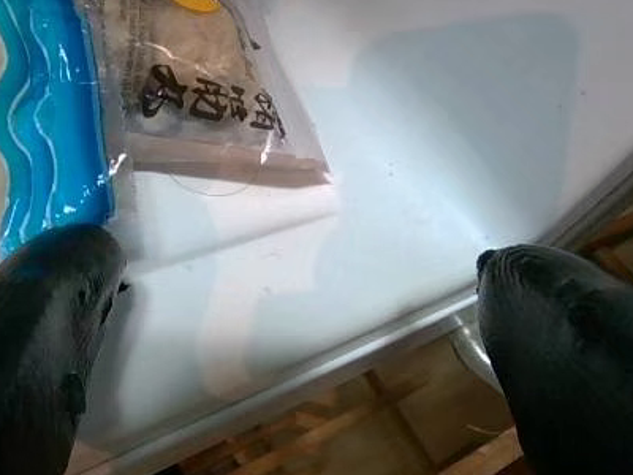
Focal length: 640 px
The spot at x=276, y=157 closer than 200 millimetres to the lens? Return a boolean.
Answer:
True
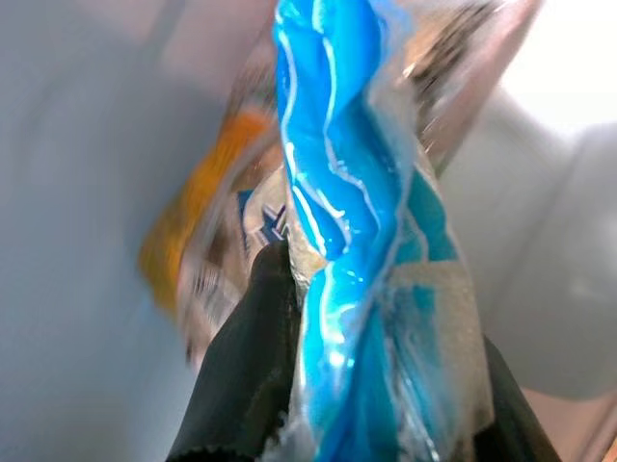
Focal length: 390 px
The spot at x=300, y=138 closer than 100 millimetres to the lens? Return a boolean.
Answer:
True
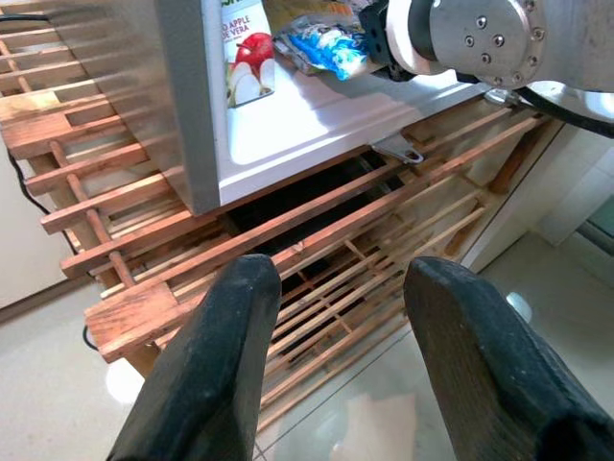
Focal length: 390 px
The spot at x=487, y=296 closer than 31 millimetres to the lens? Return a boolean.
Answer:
False
